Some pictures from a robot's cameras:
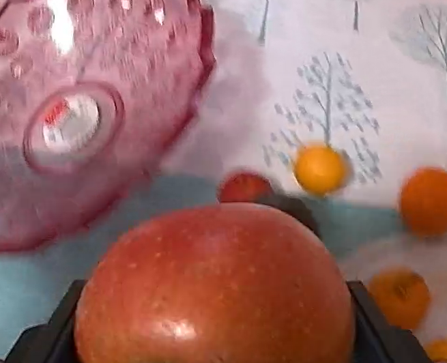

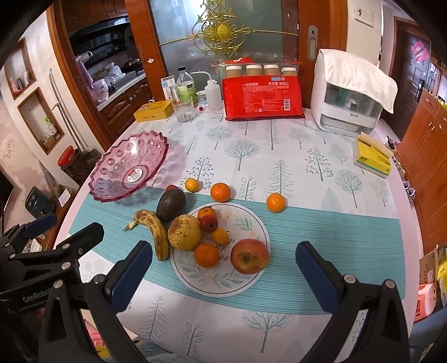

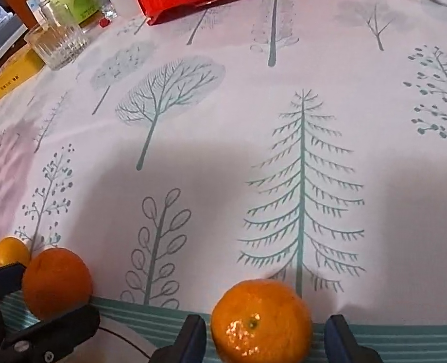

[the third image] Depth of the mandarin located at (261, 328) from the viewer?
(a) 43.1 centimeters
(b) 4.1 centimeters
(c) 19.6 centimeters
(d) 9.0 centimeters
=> (d) 9.0 centimeters
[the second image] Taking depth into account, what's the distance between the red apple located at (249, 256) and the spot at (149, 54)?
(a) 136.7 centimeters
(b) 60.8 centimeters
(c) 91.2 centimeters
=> (c) 91.2 centimeters
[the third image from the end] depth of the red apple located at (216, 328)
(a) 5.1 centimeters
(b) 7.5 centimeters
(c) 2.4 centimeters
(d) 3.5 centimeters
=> (b) 7.5 centimeters
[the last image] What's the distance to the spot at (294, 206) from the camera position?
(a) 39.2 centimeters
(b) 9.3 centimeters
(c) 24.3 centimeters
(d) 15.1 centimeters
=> (d) 15.1 centimeters
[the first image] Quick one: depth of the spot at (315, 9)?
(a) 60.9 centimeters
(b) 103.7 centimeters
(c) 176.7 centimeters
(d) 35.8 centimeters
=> (d) 35.8 centimeters
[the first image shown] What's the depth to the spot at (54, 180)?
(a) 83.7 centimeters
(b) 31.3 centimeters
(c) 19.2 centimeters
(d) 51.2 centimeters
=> (b) 31.3 centimeters
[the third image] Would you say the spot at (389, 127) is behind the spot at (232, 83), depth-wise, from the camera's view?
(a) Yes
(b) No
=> (b) No
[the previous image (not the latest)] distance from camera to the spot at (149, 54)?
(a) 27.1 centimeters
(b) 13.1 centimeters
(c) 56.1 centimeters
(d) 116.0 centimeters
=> (c) 56.1 centimeters
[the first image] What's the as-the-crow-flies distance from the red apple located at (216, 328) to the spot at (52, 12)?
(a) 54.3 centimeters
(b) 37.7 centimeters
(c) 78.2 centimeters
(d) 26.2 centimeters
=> (b) 37.7 centimeters
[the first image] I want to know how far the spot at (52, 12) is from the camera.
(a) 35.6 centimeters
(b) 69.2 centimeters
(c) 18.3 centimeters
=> (a) 35.6 centimeters
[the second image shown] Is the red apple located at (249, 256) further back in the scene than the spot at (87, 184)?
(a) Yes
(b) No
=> (b) No
